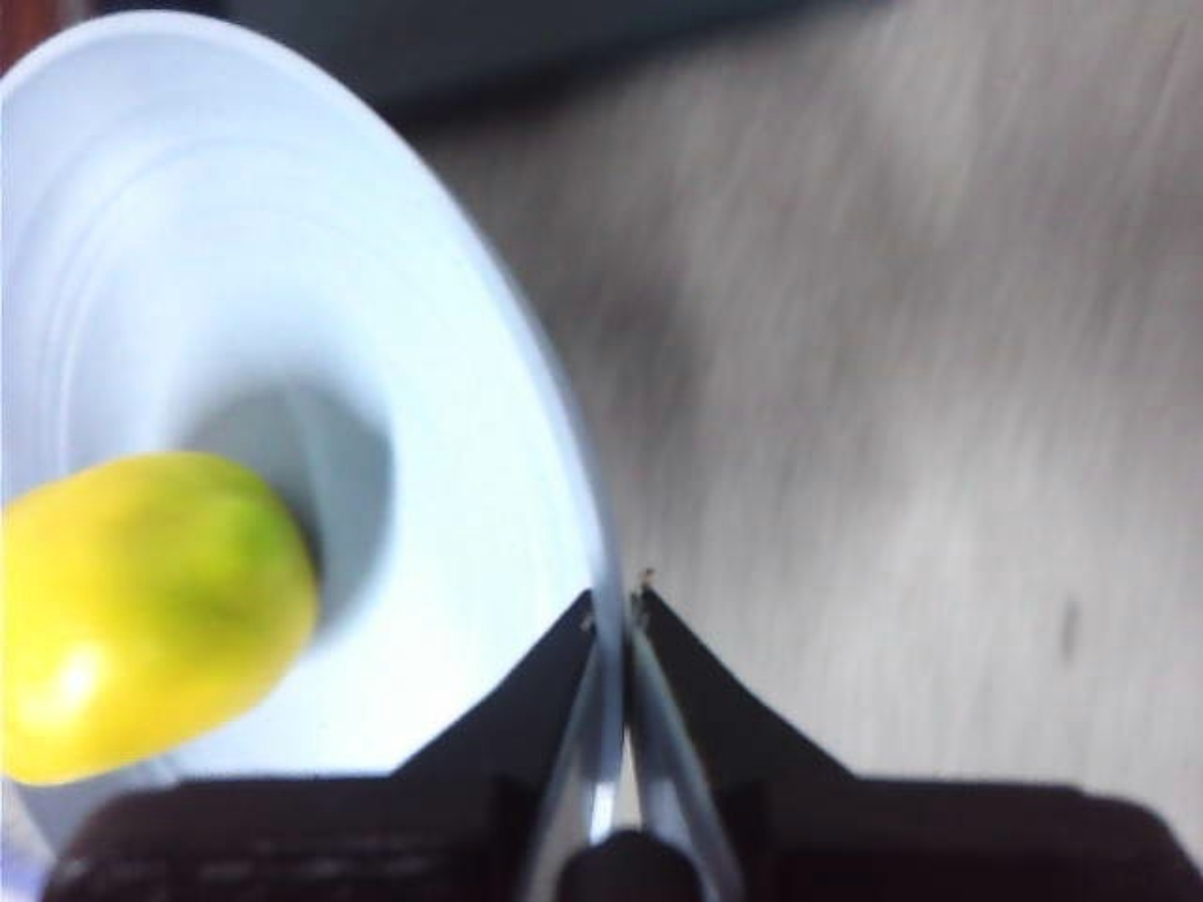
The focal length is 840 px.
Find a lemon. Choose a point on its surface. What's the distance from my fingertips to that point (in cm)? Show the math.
Where the fingertips would meet: pixel (623, 651), depth ~ 12.3 cm
Lemon: pixel (160, 596), depth ~ 14.8 cm
Ahead = object depth - fingertip depth = 14.8 - 12.3 = 2.5 cm
Right of the fingertips ~ -8.0 cm
Down from the fingertips ~ -0.4 cm
Total distance = sqrt(ahead**2 + right**2 + down**2) = sqrt(2.5**2 + (-8.0)**2 + (-0.4)**2) = 8.4 cm
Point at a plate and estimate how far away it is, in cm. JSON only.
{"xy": [245, 277], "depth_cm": 16.3}
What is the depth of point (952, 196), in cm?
16.9
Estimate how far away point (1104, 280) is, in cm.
15.8
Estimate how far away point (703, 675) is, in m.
0.100
